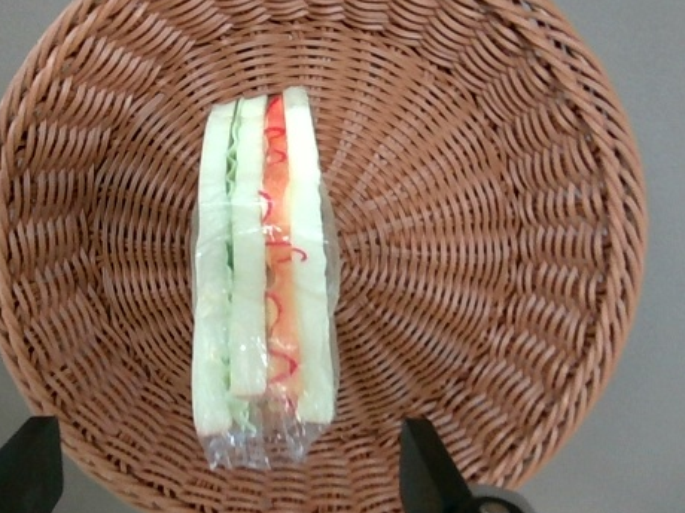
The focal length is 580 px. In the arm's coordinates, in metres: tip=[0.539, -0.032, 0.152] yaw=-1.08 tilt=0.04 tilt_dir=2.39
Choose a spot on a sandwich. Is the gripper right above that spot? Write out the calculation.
Sandwich: at (258, 280)
Spot straight below the gripper: (243, 388)
Error right in the image: about 0.003 m
Error up in the image: about 0.030 m
Image right, in the arm's axes = (cos(yaw), sin(yaw)) = (cos(-1.08), sin(-1.08)) = (0.471, -0.882)
Image up, in the arm's axes = (-sin(yaw), cos(yaw)) = (0.882, 0.471)
Move = error right * image right + error up * image up = 0.003 * (0.471, -0.882) + 0.030 * (0.882, 0.471) = (0.028, 0.011) m
Target = tip + move = (0.539, -0.032) + (0.028, 0.011) = (0.567, -0.021) m
Length of the move = sqrt(0.028^2 + 0.011^2) = 0.030 m
Lined up (within 0.02 m)? 0.030 >= 0.02, so no
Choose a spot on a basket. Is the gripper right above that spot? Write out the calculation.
Basket: at (498, 219)
Spot straight below the gripper: (243, 388)
Error right in the image: about 0.118 m
Error up in the image: about 0.040 m
Image right, in the arm's axes = (cos(yaw), sin(yaw)) = (cos(-1.08), sin(-1.08)) = (0.471, -0.882)
Image up, in the arm's axes = (-sin(yaw), cos(yaw)) = (0.882, 0.471)
Move = error right * image right + error up * image up = 0.118 * (0.471, -0.882) + 0.040 * (0.882, 0.471) = (0.091, -0.085) m
Target = tip + move = (0.539, -0.032) + (0.091, -0.085) = (0.630, -0.117) m
Length of the move = sqrt(0.091^2 + (-0.085)^2) = 0.125 m
Lined up (within 0.02 m)? 0.125 >= 0.02, so no
